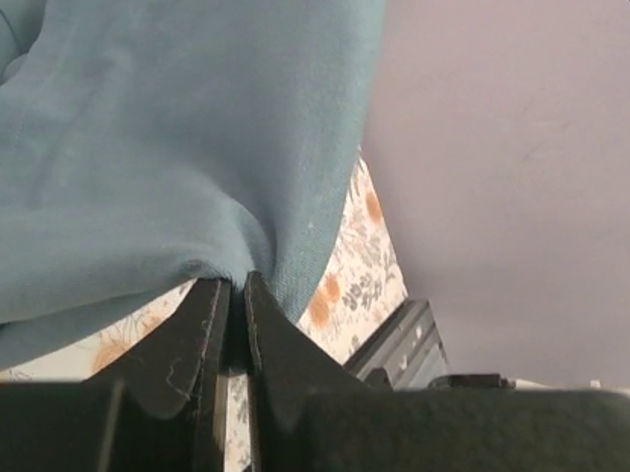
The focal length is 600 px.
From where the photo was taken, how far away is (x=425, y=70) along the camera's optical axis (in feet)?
2.431

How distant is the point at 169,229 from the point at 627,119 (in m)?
0.648

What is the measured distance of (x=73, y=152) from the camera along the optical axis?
21.4 cm

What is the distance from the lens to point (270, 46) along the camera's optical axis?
7.70 inches

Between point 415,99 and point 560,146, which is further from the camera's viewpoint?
point 415,99

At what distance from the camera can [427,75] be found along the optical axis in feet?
2.433

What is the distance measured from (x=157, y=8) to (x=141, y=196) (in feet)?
0.331

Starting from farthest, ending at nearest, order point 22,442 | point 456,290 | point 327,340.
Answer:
point 456,290 → point 327,340 → point 22,442

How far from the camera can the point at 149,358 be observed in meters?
0.086

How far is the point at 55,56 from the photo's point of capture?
256mm

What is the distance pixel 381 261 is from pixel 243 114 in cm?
56.6

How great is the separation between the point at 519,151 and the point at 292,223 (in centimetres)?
62.3

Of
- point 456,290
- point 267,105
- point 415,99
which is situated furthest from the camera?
point 456,290

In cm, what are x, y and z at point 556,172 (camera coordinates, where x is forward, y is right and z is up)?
(71.8, 27.4, 7.4)

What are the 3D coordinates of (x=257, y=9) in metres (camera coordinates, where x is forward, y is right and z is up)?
(0.207, -0.020, 0.080)

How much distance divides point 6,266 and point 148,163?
0.056 metres

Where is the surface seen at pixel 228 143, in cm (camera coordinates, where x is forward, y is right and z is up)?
(18.6, -2.7, 2.9)

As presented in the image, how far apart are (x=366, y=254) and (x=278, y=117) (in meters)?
0.537

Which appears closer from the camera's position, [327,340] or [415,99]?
[327,340]

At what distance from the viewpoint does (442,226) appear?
78.8cm

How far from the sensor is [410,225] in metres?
0.802

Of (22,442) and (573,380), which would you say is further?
(573,380)

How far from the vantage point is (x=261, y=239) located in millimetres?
161
